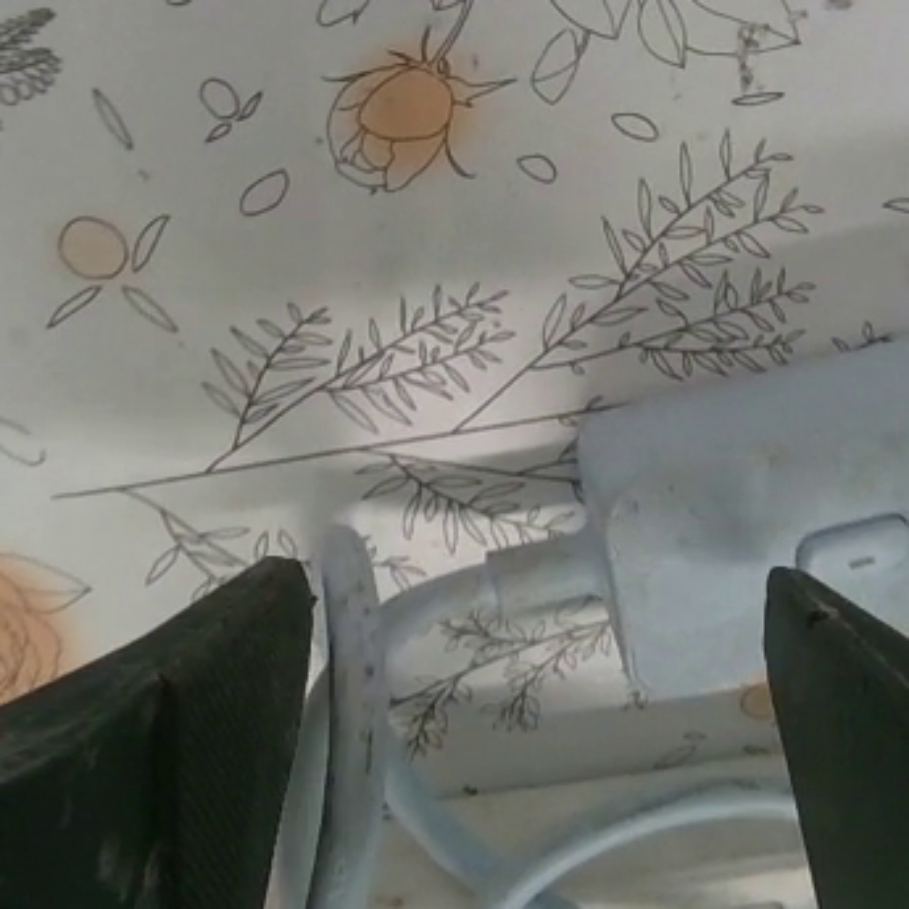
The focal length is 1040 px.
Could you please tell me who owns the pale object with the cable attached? The photo can't show that.
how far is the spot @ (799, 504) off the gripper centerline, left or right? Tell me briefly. Looks like 0.040m right.
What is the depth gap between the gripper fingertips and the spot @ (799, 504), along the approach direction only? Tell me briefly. 0.012m forward.
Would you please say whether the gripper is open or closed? It is open.
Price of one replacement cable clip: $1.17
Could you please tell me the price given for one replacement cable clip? $1.17 each
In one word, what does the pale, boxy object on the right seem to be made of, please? Plastic
